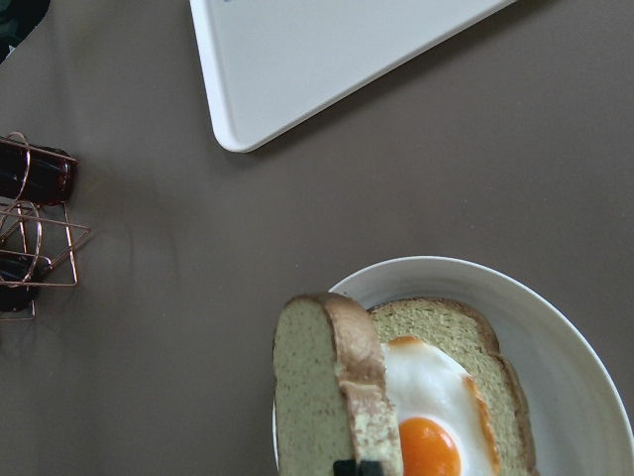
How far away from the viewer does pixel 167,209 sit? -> 43.1 centimetres.
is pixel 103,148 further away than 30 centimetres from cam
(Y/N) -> Y.
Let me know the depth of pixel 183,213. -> 41.9 centimetres.
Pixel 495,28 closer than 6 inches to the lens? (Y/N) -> N.
